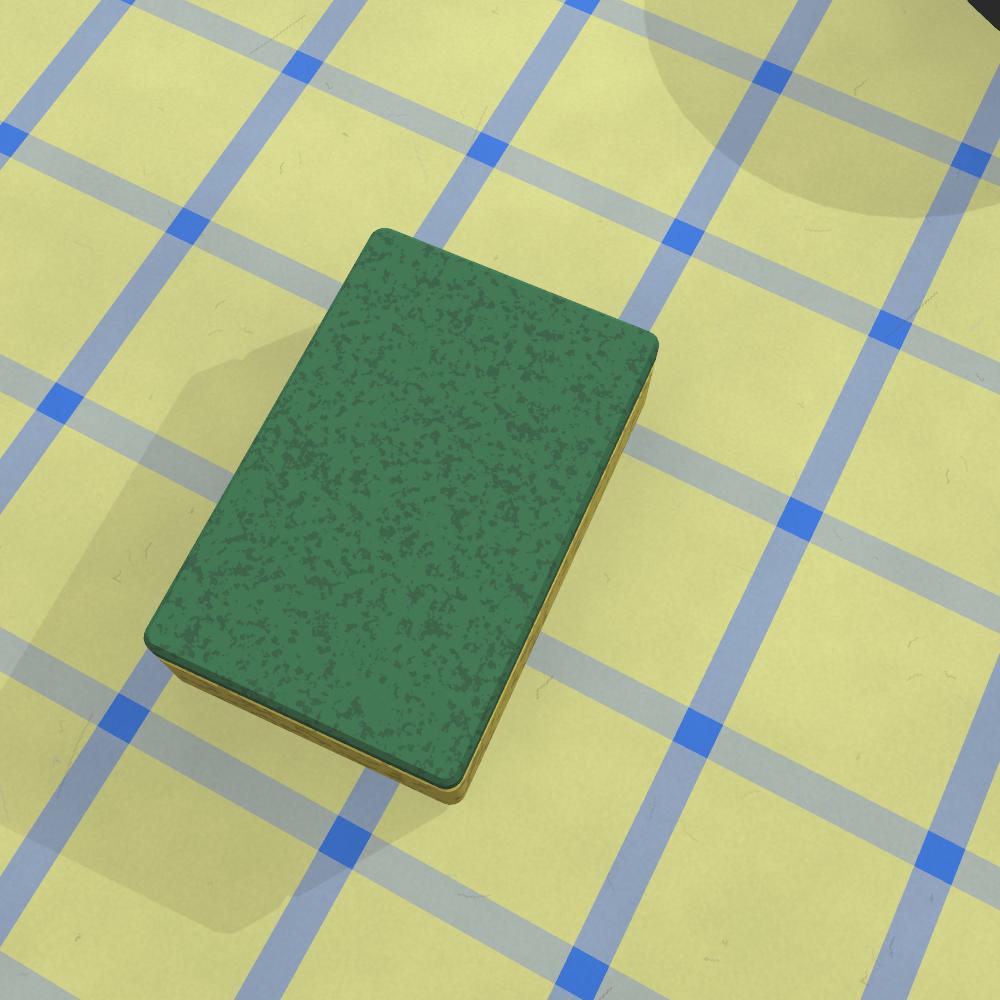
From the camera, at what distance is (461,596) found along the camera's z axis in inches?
8.66

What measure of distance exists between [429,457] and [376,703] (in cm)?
4.5

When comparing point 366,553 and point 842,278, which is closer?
point 366,553

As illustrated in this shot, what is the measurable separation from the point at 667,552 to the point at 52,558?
0.120 m

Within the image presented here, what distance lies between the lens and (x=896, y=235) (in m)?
0.276

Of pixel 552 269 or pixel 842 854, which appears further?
pixel 552 269

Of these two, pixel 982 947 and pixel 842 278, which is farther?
pixel 842 278

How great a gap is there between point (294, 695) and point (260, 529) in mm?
30

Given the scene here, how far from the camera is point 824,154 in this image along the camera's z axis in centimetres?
28.3

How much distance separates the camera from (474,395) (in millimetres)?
234

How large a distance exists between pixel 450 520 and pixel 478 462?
0.039 feet

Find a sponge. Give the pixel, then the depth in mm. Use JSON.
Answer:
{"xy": [408, 513], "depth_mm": 225}

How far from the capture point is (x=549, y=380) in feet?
0.770

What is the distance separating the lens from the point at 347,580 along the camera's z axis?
8.70 inches

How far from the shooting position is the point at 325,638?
0.217m

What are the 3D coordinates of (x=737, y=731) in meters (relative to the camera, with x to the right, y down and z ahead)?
(0.044, 0.043, 0.238)

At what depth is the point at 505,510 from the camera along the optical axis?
22.6 cm

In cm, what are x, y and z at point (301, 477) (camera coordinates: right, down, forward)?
(-3.5, -0.4, 22.8)
